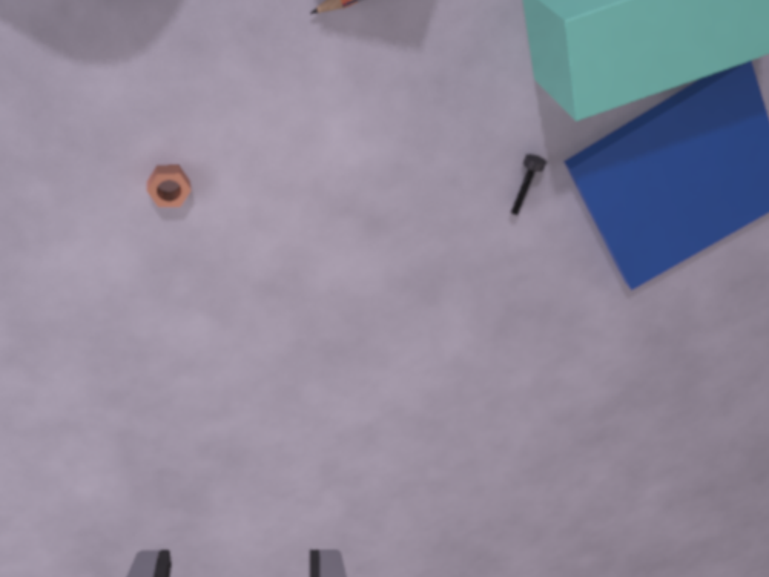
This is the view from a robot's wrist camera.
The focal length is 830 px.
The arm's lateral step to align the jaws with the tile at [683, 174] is 224 mm to the right.
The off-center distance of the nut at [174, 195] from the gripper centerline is 57 mm to the left.
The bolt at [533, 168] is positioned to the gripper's right.
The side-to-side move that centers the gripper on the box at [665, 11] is 168 mm to the right.
